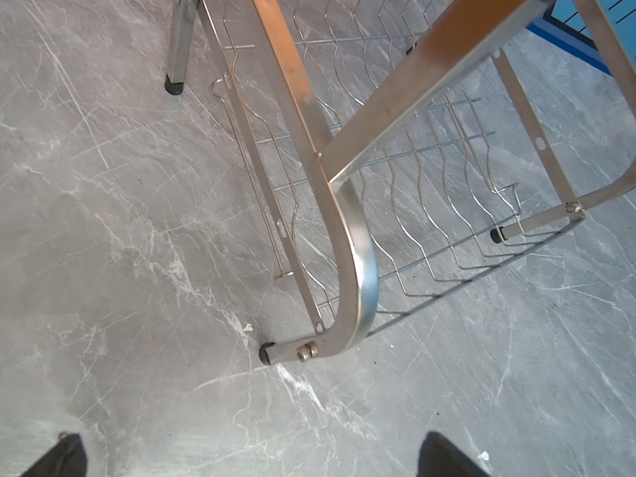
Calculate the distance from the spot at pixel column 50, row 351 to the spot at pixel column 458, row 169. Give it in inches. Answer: 17.3in
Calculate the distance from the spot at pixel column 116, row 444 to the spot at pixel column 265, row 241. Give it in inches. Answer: 6.9in
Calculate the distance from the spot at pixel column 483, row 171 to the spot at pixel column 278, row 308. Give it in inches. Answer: 12.6in
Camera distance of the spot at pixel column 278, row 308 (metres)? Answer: 0.278m
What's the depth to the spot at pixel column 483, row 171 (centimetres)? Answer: 46.3cm
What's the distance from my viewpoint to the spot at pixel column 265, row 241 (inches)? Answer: 11.4in
